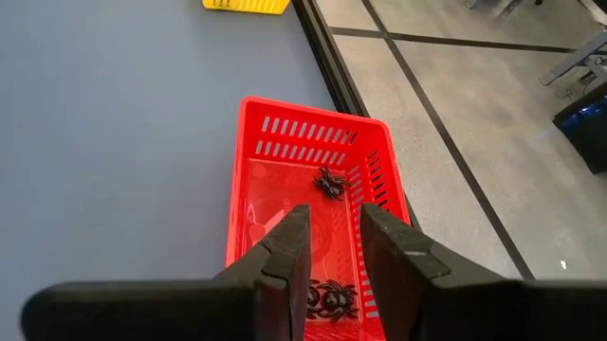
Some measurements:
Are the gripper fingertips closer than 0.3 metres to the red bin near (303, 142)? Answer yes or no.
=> yes
